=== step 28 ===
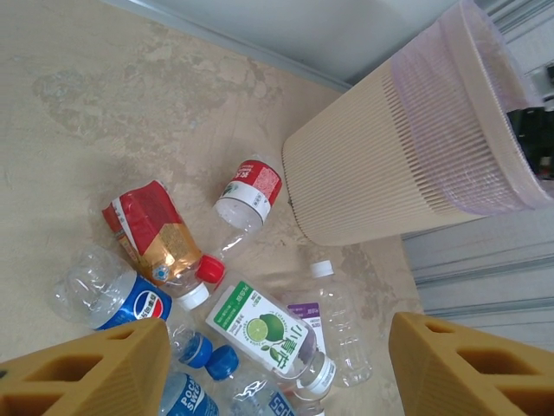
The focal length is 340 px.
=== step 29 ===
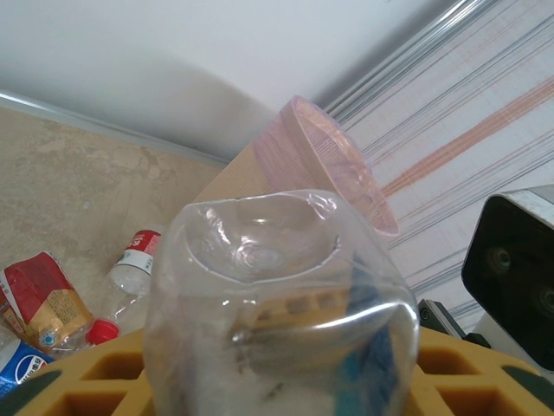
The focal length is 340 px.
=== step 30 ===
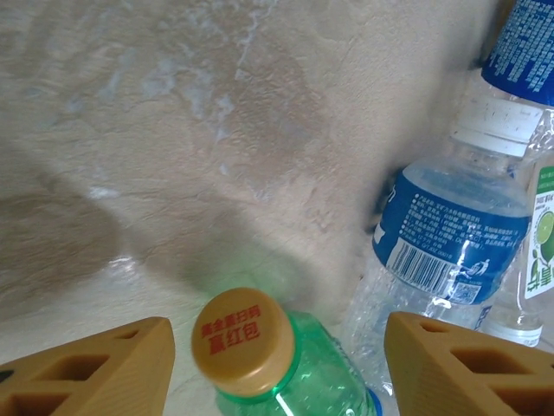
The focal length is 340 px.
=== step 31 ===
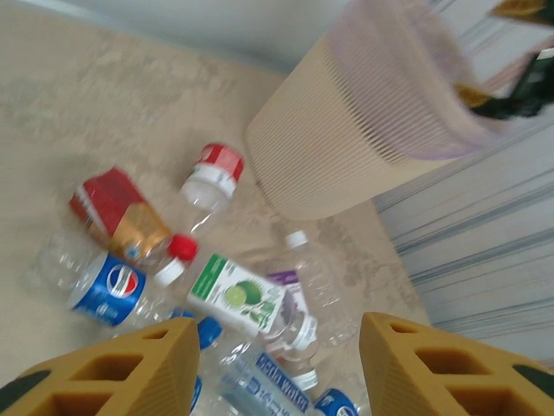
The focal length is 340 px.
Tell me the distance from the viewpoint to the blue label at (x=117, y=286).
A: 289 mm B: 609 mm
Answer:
A
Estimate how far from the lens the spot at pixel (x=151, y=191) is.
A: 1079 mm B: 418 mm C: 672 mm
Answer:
B
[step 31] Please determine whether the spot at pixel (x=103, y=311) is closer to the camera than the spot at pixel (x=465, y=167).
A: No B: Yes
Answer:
B
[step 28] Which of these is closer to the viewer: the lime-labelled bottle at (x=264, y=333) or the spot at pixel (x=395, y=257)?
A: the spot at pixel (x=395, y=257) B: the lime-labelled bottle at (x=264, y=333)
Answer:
B
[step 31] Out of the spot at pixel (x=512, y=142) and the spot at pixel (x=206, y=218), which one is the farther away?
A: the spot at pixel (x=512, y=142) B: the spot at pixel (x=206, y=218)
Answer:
A
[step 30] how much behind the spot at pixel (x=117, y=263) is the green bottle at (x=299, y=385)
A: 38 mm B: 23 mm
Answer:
B
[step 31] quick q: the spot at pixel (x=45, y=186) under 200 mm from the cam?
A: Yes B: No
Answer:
B
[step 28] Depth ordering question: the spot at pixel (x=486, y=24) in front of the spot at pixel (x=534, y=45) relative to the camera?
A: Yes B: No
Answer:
A
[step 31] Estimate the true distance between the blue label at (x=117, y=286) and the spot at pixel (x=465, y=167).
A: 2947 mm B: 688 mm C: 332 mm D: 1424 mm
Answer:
B
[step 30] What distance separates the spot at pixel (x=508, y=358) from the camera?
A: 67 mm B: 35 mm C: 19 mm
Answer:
A
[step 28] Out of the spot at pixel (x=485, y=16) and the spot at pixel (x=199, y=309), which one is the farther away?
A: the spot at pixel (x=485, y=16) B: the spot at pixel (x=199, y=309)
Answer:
A
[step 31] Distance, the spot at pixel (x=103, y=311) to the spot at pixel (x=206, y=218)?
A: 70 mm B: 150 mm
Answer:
B
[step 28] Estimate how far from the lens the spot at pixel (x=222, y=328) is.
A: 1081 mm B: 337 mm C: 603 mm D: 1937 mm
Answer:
B
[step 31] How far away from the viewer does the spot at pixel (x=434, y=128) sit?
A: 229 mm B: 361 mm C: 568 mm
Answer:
B
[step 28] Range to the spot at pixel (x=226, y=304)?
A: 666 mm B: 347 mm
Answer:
B
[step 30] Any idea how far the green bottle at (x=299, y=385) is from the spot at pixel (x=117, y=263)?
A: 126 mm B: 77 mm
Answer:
B
